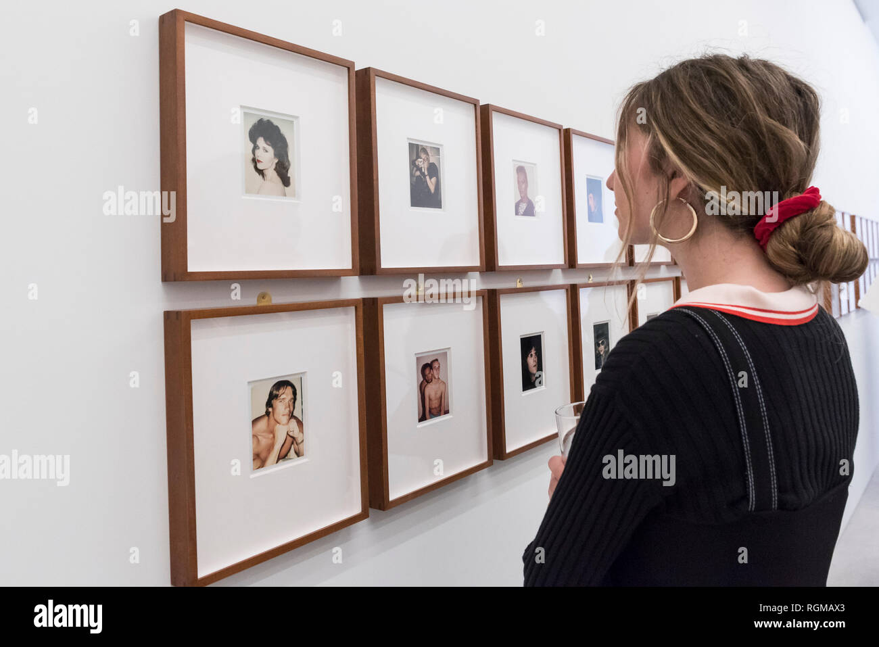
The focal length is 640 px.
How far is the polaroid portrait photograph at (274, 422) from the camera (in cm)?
78.3
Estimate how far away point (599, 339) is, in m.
1.37
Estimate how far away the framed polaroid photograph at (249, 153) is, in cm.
74.8
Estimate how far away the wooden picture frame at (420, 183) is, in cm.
89.7
